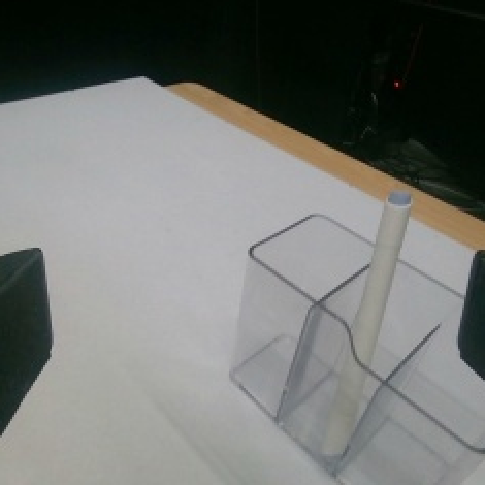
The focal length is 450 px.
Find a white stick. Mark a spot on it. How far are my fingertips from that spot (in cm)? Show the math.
Where the fingertips would meet: at (239, 263), depth: about 11.2 cm
White stick: at (397, 207), depth: about 21.9 cm
Ahead = object depth - fingertip depth = 21.9 - 11.2 = 10.7 cm
Right of the fingertips: about 8.6 cm
Down from the fingertips: about -2.1 cm
Total distance = sqrt(ahead^2 + right^2 + down^2) = sqrt(10.7^2 + 8.6^2 + (-2.1)^2) = 13.9 cm
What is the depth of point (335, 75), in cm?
162.4
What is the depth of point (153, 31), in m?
1.254
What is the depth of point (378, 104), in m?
1.987
